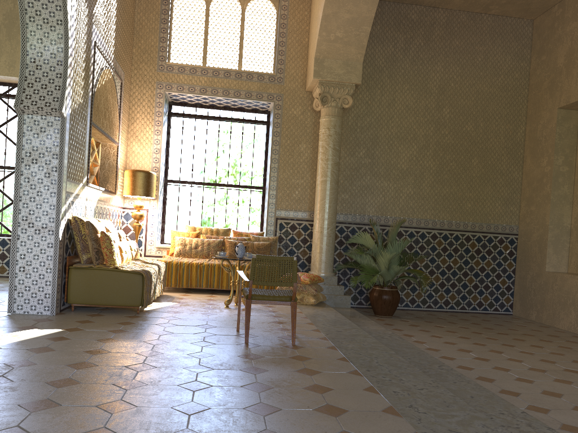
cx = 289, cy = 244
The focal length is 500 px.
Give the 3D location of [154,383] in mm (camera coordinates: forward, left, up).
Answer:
(4772, 1280, -1331)

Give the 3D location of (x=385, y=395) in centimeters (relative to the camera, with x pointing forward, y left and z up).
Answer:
(486, -94, -147)

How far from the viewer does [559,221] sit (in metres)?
12.9

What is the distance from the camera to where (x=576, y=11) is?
1231 cm

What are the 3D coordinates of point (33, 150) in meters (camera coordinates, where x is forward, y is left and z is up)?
(7.73, 3.95, 1.45)

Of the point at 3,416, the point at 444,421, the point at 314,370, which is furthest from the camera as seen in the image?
the point at 314,370

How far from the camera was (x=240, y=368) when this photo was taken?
5.50 metres

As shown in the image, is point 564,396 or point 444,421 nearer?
point 444,421

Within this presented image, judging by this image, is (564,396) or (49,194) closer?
(564,396)

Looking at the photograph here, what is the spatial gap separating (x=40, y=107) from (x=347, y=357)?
19.1 ft

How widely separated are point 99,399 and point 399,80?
39.1ft

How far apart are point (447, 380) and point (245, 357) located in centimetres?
252

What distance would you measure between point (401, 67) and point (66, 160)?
9.31 m

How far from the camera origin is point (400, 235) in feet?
45.0

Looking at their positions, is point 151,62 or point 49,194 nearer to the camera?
point 49,194

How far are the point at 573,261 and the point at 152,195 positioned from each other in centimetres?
1066

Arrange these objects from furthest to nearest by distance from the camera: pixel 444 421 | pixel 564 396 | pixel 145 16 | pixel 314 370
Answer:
pixel 145 16 > pixel 564 396 > pixel 314 370 > pixel 444 421

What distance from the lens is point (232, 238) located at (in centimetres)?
1267

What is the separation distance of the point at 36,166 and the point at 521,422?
7426 mm

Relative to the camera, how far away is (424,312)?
44.6 ft

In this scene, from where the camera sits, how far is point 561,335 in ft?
37.1

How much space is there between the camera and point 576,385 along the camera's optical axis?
23.2 ft

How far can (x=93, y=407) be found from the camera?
13.3 ft
